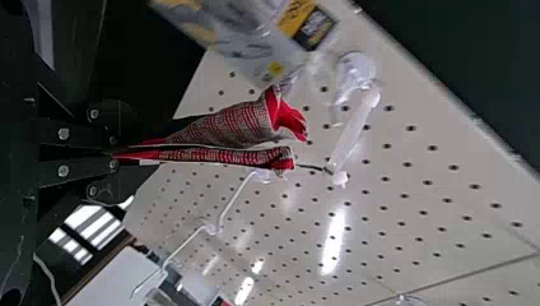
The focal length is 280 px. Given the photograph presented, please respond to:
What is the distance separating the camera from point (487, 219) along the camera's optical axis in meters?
0.281

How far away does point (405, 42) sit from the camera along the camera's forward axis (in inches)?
10.43

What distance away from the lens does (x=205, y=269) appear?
21.59 inches

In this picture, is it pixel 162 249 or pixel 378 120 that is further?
pixel 162 249

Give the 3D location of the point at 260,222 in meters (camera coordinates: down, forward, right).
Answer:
(0.106, 0.415, -0.015)

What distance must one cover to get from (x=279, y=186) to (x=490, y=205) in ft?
0.749

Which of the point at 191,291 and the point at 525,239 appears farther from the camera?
the point at 191,291

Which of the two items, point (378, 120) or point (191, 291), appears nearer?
point (378, 120)

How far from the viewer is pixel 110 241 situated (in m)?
1.266

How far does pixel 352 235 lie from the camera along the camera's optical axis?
0.358m

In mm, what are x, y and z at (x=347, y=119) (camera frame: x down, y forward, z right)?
(-34, 287, 80)

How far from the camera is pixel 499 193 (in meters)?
0.264

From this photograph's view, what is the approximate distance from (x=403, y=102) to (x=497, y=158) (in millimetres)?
100

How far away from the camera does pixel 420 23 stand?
0.838ft

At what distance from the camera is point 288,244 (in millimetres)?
416

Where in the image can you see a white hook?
(353, 137)

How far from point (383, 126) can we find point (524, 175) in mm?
130

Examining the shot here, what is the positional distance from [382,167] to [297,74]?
0.443 feet
